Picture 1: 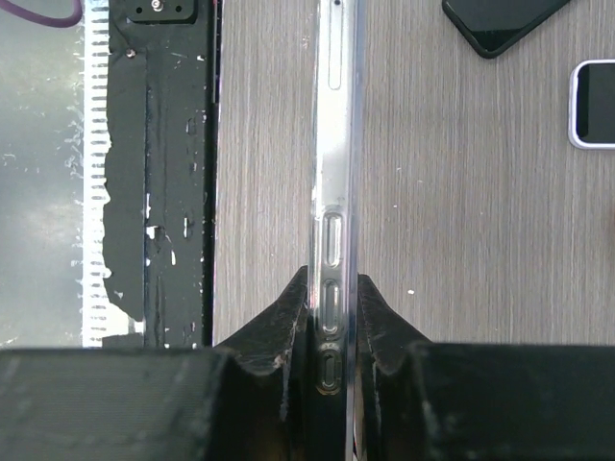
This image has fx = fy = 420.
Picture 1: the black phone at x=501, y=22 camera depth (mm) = 349
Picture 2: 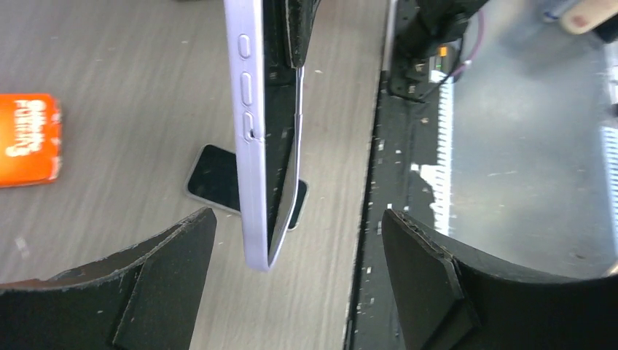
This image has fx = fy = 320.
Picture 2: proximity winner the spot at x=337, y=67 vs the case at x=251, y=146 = case at x=251, y=146
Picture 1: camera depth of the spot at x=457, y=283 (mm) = 371
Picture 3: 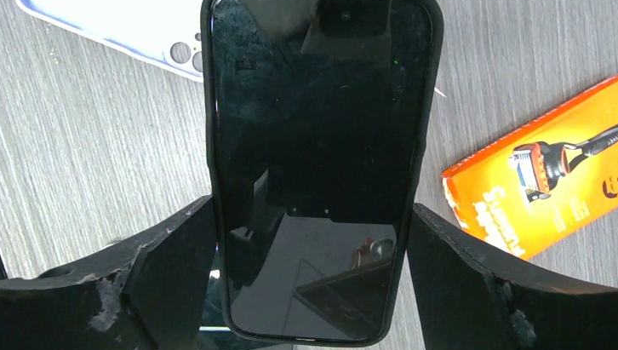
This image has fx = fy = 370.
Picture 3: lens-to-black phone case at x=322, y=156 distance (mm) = 128
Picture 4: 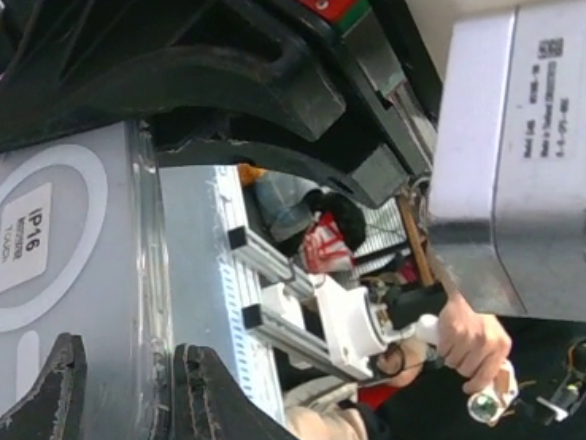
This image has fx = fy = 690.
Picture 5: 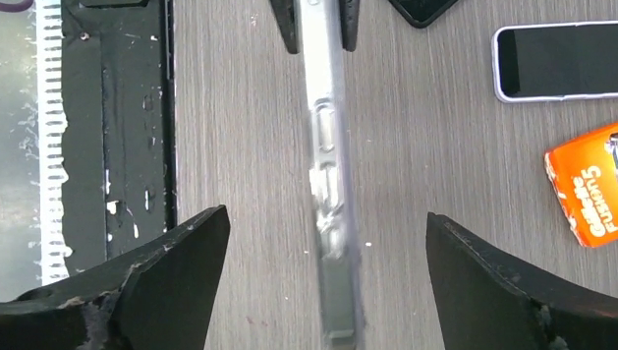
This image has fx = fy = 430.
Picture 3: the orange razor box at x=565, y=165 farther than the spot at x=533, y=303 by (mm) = 242
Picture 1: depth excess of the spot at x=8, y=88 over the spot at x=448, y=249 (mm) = 77
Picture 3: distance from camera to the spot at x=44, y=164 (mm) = 293
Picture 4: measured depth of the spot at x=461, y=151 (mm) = 107
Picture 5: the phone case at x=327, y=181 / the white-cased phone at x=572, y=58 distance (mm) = 406
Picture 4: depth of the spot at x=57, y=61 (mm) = 189
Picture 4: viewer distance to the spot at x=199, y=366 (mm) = 117
